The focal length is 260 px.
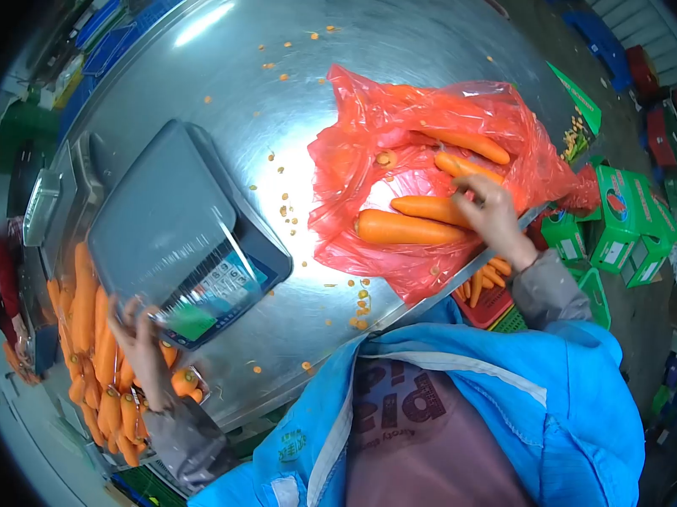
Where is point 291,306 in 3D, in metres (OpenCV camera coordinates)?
(-0.088, 0.097, 0.471)

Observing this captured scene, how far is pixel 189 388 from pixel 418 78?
0.81m

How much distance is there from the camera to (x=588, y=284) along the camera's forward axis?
670 millimetres

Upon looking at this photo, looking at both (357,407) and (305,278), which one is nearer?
(357,407)

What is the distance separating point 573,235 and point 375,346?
964 millimetres

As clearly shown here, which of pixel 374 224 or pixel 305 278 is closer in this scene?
pixel 374 224

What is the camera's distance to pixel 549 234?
0.77 meters

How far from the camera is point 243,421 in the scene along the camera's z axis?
461 millimetres

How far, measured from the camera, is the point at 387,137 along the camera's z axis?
1.431 ft

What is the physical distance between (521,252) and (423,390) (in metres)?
0.21

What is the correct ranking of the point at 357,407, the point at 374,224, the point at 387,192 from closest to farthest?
the point at 357,407 → the point at 374,224 → the point at 387,192

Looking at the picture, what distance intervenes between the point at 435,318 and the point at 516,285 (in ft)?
0.89

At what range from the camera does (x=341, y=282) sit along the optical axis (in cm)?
46.4

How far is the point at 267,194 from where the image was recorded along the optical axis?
1.503ft

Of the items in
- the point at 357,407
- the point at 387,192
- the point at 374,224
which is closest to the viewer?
the point at 357,407

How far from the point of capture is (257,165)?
1.494ft

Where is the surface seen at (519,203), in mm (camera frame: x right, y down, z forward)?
(320, -92, 375)

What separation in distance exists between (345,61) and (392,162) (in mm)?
249

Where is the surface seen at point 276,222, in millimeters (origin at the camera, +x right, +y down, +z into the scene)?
(-112, -57, 460)

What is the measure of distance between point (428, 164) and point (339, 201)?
20.9 centimetres

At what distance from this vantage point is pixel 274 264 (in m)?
0.42

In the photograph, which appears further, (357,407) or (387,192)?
(387,192)

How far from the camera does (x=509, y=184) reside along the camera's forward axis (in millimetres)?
362
